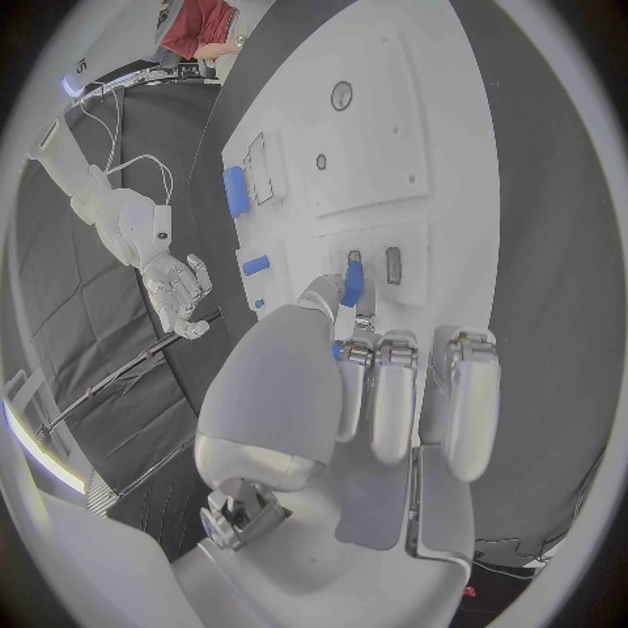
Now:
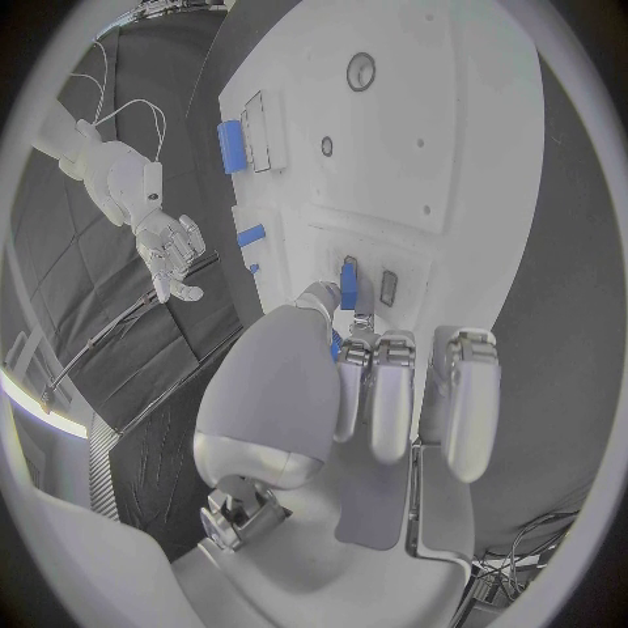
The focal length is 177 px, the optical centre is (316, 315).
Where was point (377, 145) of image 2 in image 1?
[362, 145]
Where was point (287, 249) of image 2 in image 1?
[291, 274]
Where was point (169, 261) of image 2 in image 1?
[175, 298]
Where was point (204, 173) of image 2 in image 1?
[207, 230]
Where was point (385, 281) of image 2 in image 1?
[389, 260]
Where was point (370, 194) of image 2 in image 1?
[363, 186]
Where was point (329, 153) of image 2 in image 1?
[323, 167]
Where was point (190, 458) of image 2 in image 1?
[194, 525]
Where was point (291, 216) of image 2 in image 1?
[293, 239]
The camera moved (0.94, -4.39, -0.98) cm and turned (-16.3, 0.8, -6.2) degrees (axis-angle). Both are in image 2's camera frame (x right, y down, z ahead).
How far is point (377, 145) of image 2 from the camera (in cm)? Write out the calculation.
In image 1: (362, 145)
Lens distortion: too large to triangulate
Depth ≈ 8.8 cm
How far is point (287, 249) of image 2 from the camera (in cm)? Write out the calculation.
In image 1: (291, 274)
Lens distortion: too large to triangulate
Depth ≈ 22.8 cm
